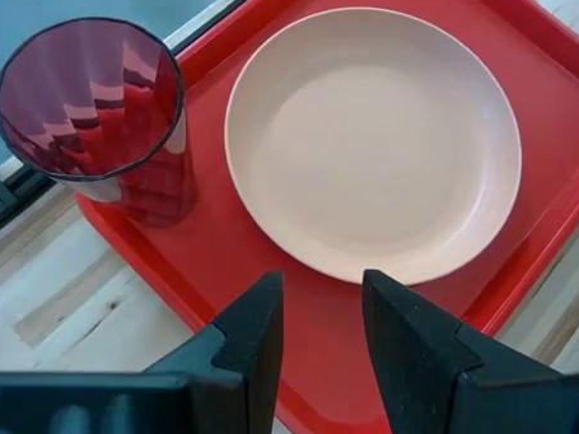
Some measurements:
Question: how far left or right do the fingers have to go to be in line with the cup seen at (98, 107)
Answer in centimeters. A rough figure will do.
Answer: Left 13 cm.

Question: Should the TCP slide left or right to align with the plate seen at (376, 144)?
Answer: Right.

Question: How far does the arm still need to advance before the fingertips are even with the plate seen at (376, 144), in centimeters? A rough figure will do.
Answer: Roughly 28 cm.

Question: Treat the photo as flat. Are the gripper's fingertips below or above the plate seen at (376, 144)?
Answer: Below.

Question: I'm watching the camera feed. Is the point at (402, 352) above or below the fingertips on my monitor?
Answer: Below.

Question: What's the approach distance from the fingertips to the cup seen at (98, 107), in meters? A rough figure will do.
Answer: Roughly 0.17 m.

